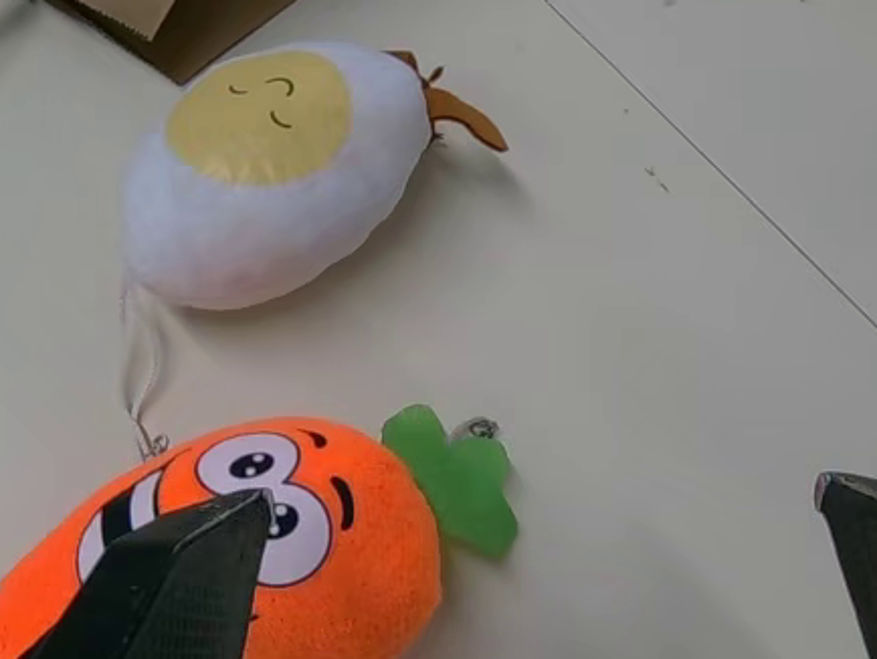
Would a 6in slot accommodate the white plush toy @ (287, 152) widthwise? Yes
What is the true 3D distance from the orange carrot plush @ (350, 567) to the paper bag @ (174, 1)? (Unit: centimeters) 19.7cm
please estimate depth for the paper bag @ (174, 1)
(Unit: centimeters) 24.8cm
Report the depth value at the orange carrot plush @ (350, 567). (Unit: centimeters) 15.9cm
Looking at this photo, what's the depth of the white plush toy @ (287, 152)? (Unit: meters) 0.205m
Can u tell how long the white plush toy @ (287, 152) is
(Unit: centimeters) 9.9cm
